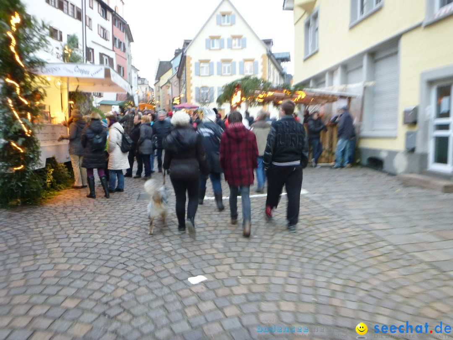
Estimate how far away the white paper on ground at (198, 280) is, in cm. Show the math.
Endpoints: (188, 281), (206, 277)
True size ≈ 18.7 cm
Apparent size = √((206 - 188)² + (281 - 277)²) = 18 px
Focal length ≈ 370 px
Distance from the camera = focal length · true size / apparent size = 370 · 18.7 / 18 = 384.4 cm
